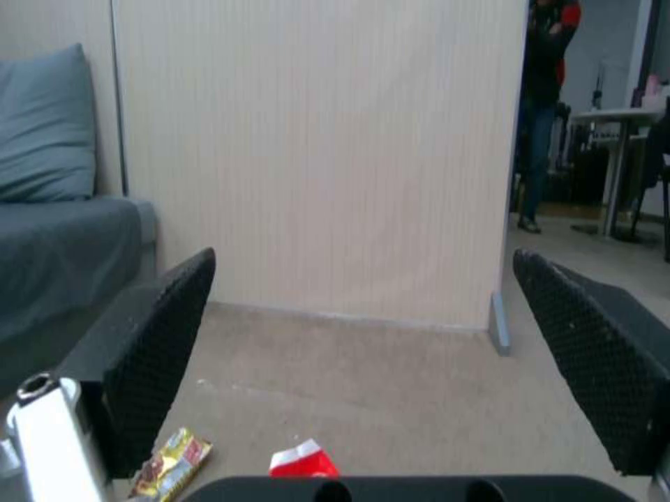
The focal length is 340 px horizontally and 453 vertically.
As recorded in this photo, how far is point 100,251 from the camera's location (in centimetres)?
97.2

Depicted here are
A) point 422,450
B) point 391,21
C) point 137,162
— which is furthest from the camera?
point 137,162

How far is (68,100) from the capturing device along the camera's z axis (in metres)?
1.113

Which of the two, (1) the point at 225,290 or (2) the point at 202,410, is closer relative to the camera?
(2) the point at 202,410

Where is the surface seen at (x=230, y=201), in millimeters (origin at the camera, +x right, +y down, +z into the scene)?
(-361, -128, 1182)

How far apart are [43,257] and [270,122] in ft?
2.158

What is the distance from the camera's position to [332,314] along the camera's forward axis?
1200mm

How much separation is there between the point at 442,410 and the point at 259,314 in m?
0.661

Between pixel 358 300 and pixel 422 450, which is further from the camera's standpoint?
pixel 358 300

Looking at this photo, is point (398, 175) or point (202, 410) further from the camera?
point (398, 175)

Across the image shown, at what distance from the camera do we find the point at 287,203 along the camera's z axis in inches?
45.38

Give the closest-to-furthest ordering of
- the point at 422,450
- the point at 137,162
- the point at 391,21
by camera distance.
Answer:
the point at 422,450 → the point at 391,21 → the point at 137,162

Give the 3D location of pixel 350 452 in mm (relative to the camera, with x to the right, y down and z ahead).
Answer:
(29, 286, 641)

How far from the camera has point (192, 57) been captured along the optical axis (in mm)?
1108

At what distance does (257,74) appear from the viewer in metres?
1.088

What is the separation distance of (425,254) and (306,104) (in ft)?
1.738

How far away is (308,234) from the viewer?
1.160 m

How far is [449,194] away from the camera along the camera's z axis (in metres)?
1.065

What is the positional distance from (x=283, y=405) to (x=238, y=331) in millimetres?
370

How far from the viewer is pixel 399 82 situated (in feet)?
3.369

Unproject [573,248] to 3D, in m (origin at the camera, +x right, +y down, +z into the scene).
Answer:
(1.646, -0.012, 2.320)

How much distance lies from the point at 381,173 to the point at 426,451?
644mm

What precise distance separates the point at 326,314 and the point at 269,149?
468 millimetres
